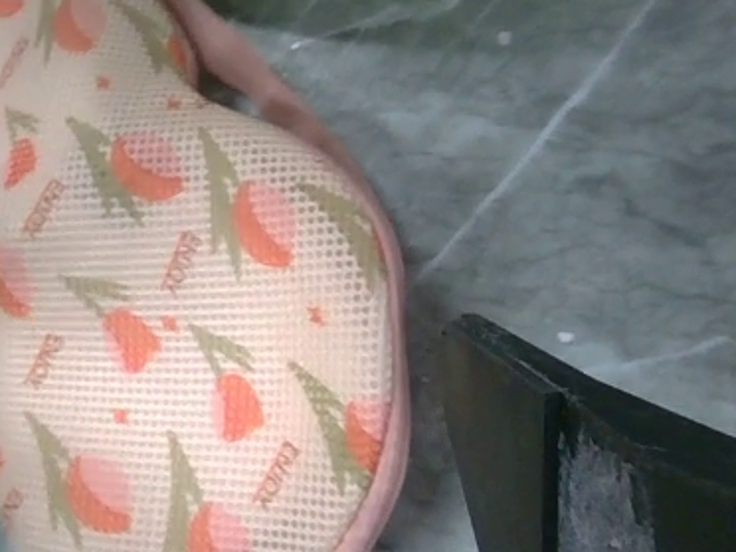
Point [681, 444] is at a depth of 4 inches.
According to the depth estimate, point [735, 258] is 11 inches from the camera.
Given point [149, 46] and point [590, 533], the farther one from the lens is point [149, 46].
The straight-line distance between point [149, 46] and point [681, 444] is 10 inches.
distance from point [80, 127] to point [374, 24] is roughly 5 inches
